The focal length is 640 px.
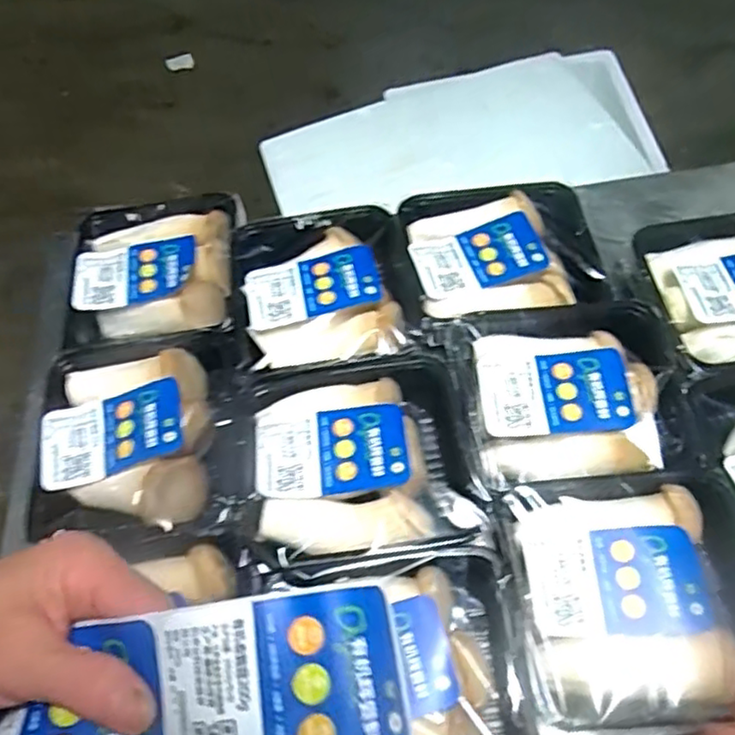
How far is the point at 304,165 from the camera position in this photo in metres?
1.096

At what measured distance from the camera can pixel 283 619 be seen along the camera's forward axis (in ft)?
0.746

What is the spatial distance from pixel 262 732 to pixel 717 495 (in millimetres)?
327

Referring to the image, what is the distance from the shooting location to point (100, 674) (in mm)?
235

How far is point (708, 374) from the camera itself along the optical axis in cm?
46.5

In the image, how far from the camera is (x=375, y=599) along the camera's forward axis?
0.823ft

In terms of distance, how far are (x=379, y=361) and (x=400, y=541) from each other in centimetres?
13.2

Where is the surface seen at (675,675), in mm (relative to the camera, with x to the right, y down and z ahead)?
(172, 172, 358)

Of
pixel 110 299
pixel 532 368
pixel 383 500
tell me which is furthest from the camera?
pixel 110 299

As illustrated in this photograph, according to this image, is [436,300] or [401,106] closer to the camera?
[436,300]

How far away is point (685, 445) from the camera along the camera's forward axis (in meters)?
0.430

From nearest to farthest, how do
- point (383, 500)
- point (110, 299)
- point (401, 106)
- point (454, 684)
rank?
1. point (454, 684)
2. point (383, 500)
3. point (110, 299)
4. point (401, 106)

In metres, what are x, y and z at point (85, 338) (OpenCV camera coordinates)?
(-0.228, -0.023, 0.518)

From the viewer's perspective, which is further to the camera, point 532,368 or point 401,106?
point 401,106

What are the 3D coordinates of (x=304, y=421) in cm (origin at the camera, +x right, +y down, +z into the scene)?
(-4.3, 3.7, 43.8)

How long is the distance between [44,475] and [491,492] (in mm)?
298

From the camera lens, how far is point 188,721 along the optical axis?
22.6 cm

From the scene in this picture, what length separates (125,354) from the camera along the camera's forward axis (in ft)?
1.574

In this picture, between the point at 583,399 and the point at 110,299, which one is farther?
the point at 110,299

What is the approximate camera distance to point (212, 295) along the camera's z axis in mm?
513

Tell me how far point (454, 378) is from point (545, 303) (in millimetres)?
95

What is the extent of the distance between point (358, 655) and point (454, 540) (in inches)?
6.68

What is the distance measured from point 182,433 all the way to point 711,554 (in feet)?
1.136
